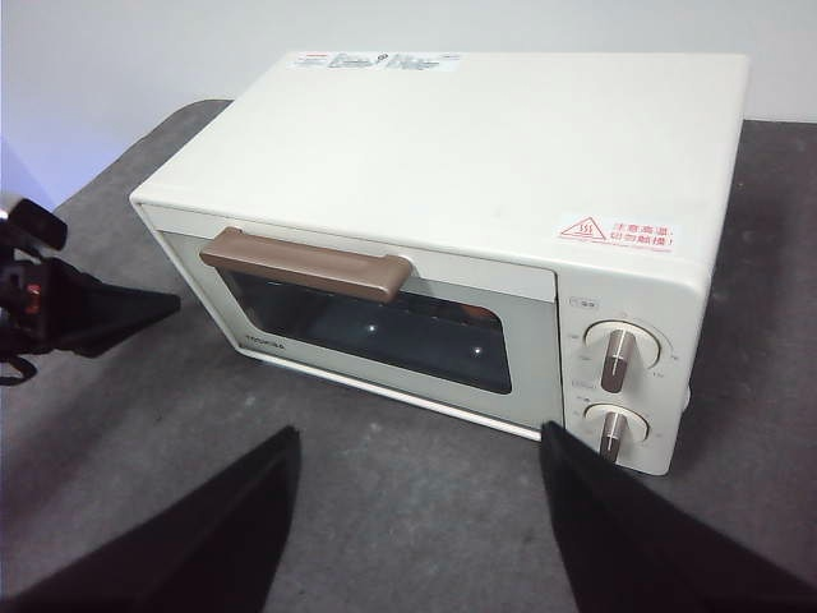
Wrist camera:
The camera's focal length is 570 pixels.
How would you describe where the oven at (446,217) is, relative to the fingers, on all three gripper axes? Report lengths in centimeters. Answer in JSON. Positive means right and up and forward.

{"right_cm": 1.4, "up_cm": 0.4, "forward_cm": 19.9}

